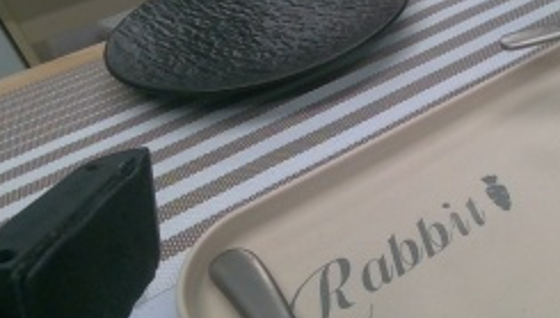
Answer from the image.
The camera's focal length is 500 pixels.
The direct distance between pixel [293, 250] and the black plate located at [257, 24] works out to 20.4 cm.
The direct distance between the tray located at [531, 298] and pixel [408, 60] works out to 16.6 cm.
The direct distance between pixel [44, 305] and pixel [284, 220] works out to 14.4 cm.
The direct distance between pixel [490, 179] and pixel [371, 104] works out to 8.2 cm.
